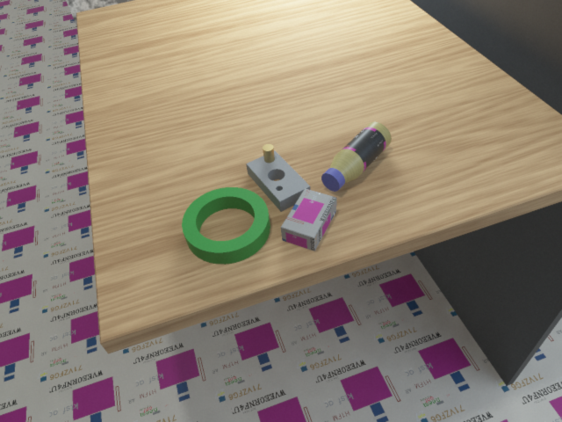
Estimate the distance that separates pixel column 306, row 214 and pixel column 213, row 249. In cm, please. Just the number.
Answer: 12.2
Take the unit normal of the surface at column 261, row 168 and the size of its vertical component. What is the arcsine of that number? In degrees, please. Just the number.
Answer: 90
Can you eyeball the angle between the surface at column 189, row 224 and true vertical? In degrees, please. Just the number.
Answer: 90
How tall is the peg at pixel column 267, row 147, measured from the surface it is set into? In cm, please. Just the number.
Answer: 2.2
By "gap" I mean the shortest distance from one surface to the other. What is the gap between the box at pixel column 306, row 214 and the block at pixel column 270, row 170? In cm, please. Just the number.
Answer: 0.4
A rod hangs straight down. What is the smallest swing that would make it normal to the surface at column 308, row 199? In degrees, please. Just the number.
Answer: 0
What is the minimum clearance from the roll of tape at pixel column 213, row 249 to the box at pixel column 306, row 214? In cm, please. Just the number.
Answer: 1.9
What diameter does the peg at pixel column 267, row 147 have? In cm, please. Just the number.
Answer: 1.5
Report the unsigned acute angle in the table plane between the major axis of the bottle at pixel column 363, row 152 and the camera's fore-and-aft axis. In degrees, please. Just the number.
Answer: 44
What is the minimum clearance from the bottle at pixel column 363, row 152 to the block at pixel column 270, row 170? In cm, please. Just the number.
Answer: 2.0
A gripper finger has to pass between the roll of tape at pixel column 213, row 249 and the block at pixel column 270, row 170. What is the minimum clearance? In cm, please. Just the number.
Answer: 1.8
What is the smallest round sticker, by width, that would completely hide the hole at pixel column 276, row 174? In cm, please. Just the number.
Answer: 2.4
